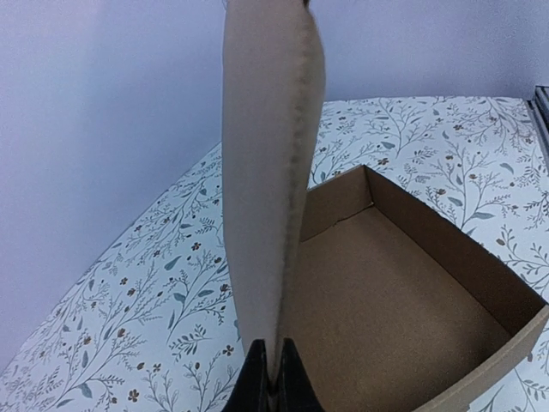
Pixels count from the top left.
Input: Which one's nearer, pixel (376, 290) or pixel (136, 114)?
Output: pixel (376, 290)
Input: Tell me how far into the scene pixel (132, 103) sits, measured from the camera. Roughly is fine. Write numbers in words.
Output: fifty-five centimetres
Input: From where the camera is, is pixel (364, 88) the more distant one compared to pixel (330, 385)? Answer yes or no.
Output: yes
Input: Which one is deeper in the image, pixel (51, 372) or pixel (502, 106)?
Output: pixel (502, 106)
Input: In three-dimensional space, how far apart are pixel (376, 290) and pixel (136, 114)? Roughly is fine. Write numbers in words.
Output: fifty-six centimetres
